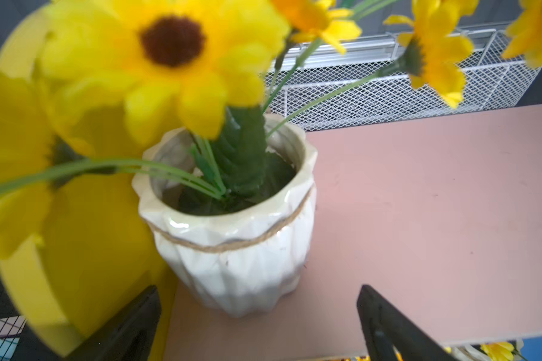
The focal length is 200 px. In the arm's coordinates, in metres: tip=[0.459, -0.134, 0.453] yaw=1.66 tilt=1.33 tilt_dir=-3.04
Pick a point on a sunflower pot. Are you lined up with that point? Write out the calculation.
Sunflower pot: at (237, 265)
Where the gripper would land if lowered vertically: (257, 294)
Offset right in the picture ≈ -0.007 m
Offset up in the picture ≈ 0.001 m
Picture right, in the arm's axes = (cos(yaw), sin(yaw)) = (cos(1.66), sin(1.66)) = (-0.089, 0.996)
Picture up, in the arm's axes = (-sin(yaw), cos(yaw)) = (-0.996, -0.089)
Move = offset right × picture right + offset up × picture up = -0.007 × (-0.089, 0.996) + 0.001 × (-0.996, -0.089) = (0.000, -0.007) m
Target = tip + move = (0.459, -0.134) + (0.000, -0.007) = (0.459, -0.141) m
Distance to move = √(0.000² + (-0.007)²) = 0.007 m
Lined up (within 0.02 m)? 0.007 < 0.02, so yes
